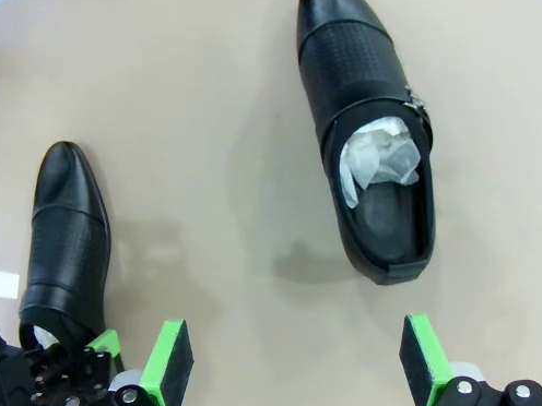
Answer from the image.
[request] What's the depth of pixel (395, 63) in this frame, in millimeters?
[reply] 292
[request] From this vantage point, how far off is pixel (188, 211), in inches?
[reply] 14.1
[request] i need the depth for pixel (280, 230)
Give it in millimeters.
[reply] 348
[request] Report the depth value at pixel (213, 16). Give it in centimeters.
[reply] 36.0
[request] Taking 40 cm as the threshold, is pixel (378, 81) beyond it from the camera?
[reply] No
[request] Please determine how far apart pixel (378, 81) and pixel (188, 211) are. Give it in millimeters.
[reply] 201
